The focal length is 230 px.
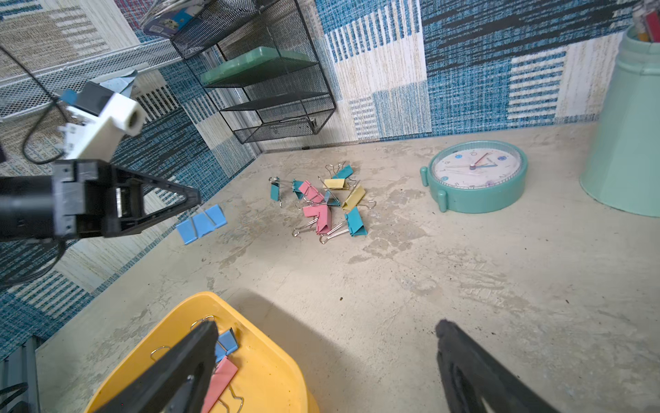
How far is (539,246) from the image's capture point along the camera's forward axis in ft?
0.862

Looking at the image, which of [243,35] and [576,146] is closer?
[576,146]

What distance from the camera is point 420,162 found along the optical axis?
471mm

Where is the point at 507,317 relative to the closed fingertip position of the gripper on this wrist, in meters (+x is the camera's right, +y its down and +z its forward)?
(0.176, 0.051, 0.130)

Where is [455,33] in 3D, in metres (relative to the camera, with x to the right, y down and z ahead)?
(0.242, -0.298, 0.433)

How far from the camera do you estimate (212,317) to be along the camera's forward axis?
0.319 metres

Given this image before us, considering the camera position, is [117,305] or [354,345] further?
[117,305]

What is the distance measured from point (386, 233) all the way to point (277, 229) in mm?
228

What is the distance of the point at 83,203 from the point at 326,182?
37.6 centimetres

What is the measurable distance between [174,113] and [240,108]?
20.5 cm

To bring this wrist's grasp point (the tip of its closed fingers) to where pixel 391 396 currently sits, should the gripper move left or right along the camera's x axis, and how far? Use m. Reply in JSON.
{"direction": "right", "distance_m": 0.059}

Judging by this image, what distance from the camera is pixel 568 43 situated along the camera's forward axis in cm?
36.9

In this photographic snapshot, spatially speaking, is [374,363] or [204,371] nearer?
[204,371]

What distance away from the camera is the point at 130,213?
0.245 m

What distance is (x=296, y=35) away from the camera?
0.577 meters

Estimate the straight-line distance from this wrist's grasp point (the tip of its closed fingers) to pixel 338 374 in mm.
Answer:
186

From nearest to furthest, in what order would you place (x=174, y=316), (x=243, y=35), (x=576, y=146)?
(x=174, y=316) → (x=576, y=146) → (x=243, y=35)

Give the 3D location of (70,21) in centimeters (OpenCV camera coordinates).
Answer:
(-59.2, -39.5, 53.4)

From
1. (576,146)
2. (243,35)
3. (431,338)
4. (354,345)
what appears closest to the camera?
(431,338)

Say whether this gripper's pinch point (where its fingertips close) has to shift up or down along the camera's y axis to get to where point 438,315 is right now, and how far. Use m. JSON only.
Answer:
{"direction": "down", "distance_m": 0.060}

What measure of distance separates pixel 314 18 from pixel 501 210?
539mm

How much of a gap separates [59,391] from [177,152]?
553 mm

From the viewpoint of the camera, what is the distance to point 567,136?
37.6 cm

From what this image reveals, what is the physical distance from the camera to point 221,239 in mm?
531

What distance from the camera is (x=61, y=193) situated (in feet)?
0.672

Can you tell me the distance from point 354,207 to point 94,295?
2.300ft

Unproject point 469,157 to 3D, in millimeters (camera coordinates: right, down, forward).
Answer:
(230, -71, 372)
